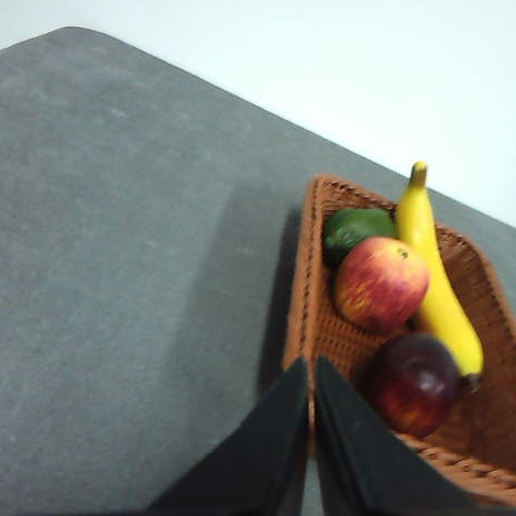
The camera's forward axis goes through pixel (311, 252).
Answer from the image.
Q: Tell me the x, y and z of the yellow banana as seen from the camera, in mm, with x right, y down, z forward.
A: [104, 29, 420]
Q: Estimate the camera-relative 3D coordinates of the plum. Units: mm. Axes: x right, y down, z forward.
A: [61, 77, 298]
